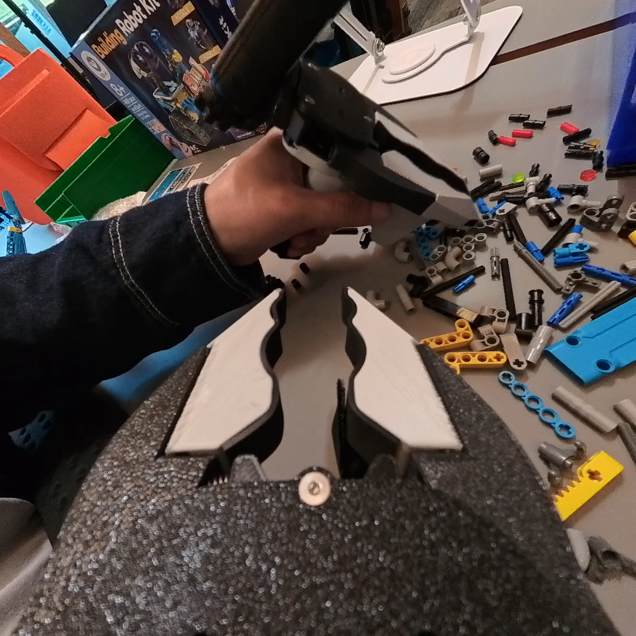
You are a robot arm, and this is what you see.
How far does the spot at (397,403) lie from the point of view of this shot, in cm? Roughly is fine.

7 centimeters.

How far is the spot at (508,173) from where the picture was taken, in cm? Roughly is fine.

22 centimeters.

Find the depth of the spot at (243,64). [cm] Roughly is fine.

12 centimeters.

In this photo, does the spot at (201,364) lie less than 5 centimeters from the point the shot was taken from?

No.

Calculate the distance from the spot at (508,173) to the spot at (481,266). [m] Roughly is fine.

0.10 meters.

